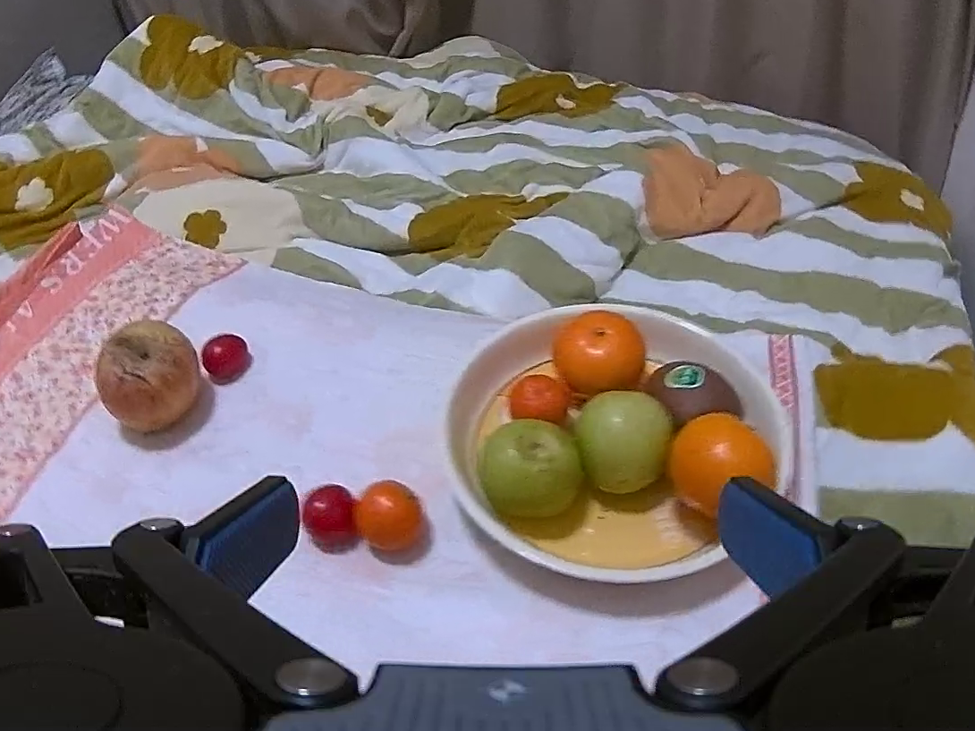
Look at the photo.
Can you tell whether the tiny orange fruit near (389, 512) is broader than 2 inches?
No.
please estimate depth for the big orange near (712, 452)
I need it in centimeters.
Somewhere near 31.4 centimeters.
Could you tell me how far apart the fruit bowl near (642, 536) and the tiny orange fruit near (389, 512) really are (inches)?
Approximately 5.3 inches.
